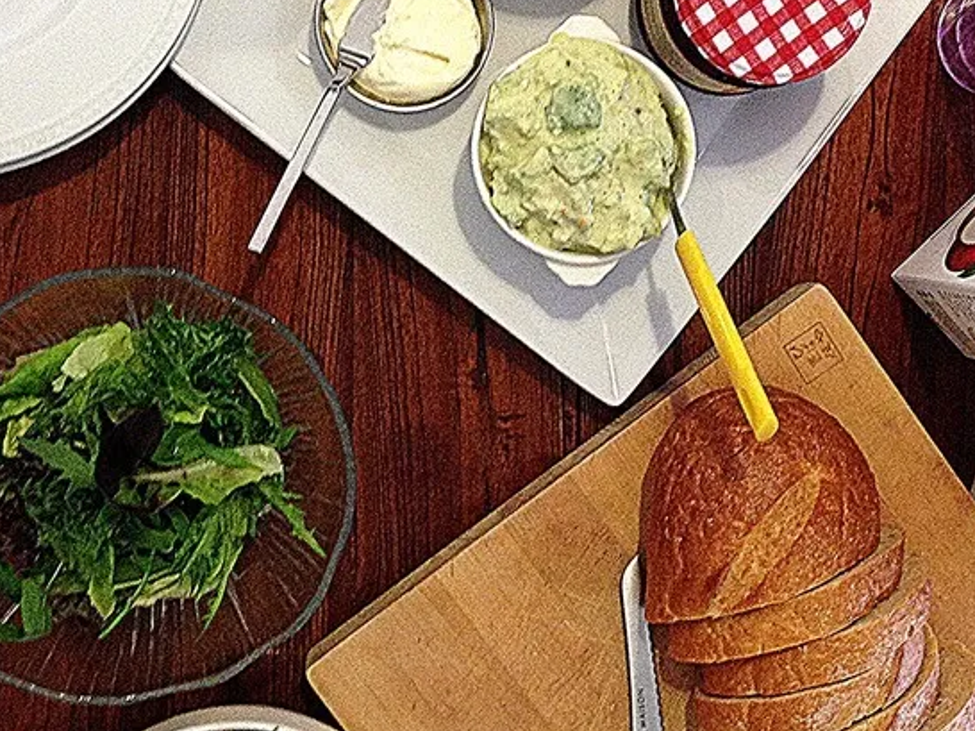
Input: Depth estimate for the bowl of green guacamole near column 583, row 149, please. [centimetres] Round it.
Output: It's roughly 113cm from the lens.
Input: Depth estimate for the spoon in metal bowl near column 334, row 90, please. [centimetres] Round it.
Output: It's roughly 115cm from the lens.
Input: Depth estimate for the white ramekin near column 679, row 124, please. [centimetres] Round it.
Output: It's roughly 116cm from the lens.
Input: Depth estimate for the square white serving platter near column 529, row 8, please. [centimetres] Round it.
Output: It's roughly 120cm from the lens.
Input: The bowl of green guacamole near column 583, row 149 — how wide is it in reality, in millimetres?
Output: I'd estimate 108mm.
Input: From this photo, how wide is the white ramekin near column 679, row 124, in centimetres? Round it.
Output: 11cm wide.
